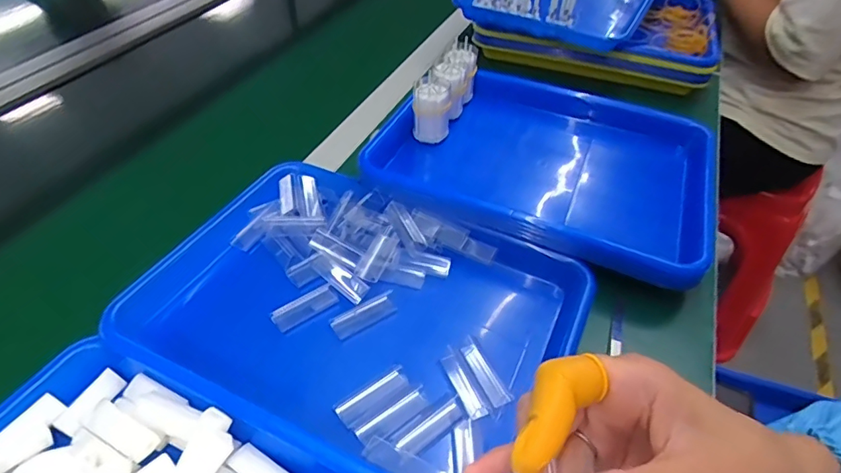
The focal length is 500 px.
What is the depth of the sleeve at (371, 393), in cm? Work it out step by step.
Opposite edges: (340, 420), (406, 376)
Physical size ~ 5.7 cm
Size in pixels = sqrt((406 - 340)**2 + (420 - 376)**2) = 79 px
Distance from the camera = focal length * physical size / size in pixels = 500 * 5.7 / 79 = 36.1 cm
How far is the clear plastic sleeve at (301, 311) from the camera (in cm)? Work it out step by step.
Opposite edges: (274, 324), (333, 291)
Physical size ~ 5.6 cm
Size in pixels = sqrt((333 - 274)**2 + (324 - 291)**2) = 68 px
Distance from the camera = focal length * physical size / size in pixels = 500 * 5.6 / 68 = 41.2 cm
